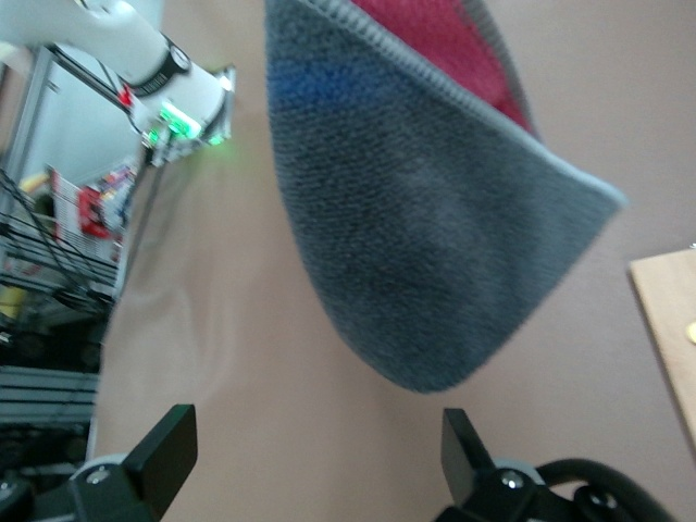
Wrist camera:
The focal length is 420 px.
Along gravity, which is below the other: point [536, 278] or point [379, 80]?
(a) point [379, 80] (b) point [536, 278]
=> b
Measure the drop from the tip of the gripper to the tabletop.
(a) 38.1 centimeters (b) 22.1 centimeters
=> a
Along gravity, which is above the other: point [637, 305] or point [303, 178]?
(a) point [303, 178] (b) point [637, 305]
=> a
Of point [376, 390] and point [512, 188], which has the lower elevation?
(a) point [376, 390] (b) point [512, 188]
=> a
